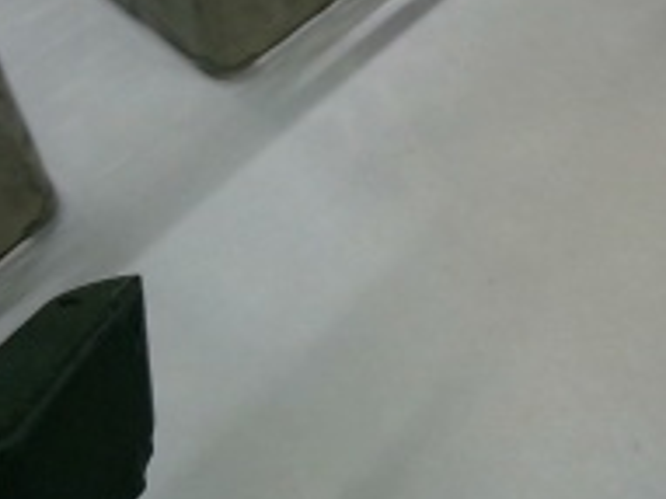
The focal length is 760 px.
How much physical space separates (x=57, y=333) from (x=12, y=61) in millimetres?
183

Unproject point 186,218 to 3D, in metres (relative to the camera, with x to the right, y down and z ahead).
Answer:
(-0.041, -0.009, 0.214)

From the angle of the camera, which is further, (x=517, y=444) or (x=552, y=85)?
(x=552, y=85)

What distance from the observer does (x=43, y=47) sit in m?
0.242

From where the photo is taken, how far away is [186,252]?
8.21 inches

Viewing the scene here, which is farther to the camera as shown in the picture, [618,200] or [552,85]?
[552,85]

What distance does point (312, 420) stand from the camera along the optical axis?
7.36 inches

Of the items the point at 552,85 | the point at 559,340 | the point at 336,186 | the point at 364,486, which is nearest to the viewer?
the point at 364,486

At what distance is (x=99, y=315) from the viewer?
0.086 meters

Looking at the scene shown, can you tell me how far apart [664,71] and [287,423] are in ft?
0.567

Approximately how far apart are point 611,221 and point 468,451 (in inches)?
3.29

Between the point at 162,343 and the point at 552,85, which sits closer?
the point at 162,343

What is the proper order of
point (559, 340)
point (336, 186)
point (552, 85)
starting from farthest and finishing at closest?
1. point (552, 85)
2. point (336, 186)
3. point (559, 340)

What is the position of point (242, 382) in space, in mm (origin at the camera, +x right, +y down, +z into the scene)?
(-23, 33, 191)

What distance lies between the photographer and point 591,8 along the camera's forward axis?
0.264 meters

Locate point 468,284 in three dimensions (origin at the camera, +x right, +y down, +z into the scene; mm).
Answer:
(38, 10, 208)

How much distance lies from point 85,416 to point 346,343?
0.400 feet

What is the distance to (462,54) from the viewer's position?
9.85 inches

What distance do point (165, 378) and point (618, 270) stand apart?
12.8 centimetres

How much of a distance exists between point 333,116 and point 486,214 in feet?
0.184

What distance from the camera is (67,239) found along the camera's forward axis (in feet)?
0.685

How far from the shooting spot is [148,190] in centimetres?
21.8

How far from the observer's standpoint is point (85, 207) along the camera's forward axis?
0.214 metres
